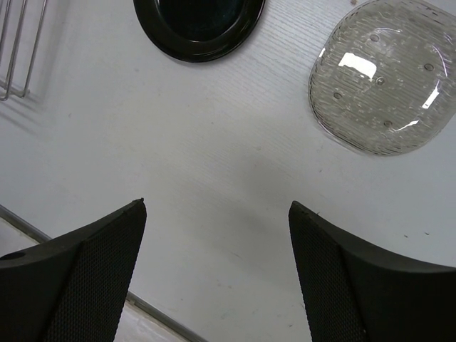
<question>Which way should I slide the crop box to centre the dish rack at 15,11, left or right?
[A] right [B] left</question>
<answer>[B] left</answer>
<question>Which way should the dish rack at 15,11 be pushed to move it toward the middle of the photo, left or right?
[A] left [B] right</question>
<answer>[B] right</answer>
